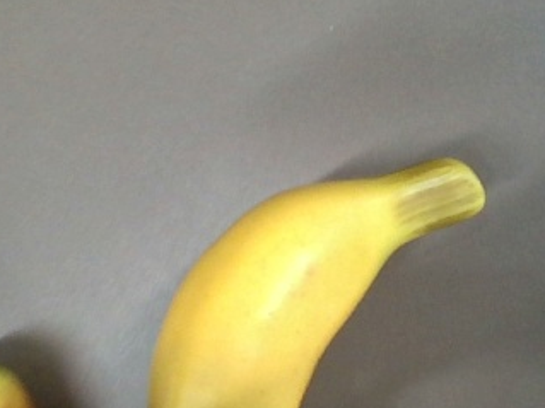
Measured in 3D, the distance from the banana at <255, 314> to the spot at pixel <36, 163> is 120 mm.
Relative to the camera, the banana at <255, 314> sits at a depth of 150 mm.
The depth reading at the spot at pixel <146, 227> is 225 mm.
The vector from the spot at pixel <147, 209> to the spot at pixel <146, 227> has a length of 6 mm.
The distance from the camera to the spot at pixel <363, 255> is 158 mm.
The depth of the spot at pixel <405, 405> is 211 mm.
